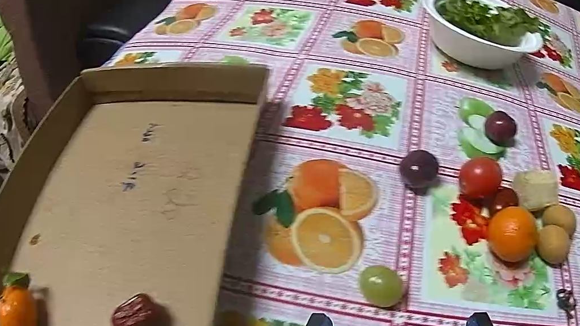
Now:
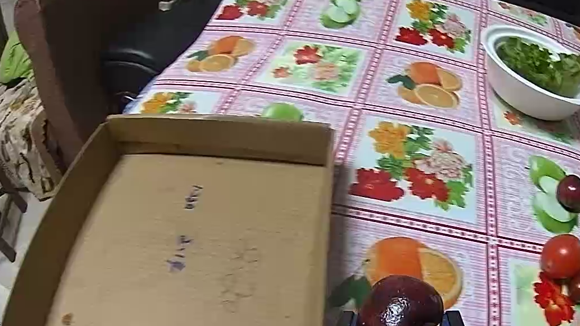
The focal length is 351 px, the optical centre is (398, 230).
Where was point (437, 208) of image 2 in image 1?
[361, 137]
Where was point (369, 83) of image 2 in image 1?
[315, 38]
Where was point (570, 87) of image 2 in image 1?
[509, 39]
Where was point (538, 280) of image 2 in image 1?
[457, 201]
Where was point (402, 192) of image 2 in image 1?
[330, 124]
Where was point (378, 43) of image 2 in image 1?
[328, 5]
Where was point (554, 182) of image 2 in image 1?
[482, 119]
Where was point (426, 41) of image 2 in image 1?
[374, 2]
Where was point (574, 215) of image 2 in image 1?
[501, 149]
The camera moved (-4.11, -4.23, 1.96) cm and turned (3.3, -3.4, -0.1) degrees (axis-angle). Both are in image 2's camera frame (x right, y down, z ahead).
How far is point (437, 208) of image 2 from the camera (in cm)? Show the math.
In image 1: (361, 137)
Lens distortion: small
Without the rotation = (361, 137) rotated by (-3.3, 3.4, 0.1) degrees = (382, 159)
Disparity in x = 382 - 437 = -55 px
Pixels from centre = 382 - 398 = -16 px
Depth = (focal length * move right - pixels from centre * move ahead) / disparity = (351 * (-4.11) - (-16) * 1.96) / (-55) = (-1442.61 - (-31.36)) / (-55) = -1411.25 / (-55) = 25.7 cm
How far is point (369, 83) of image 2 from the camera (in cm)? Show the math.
In image 1: (315, 38)
Lens distortion: too large to triangulate
Depth ~ 33.4 cm
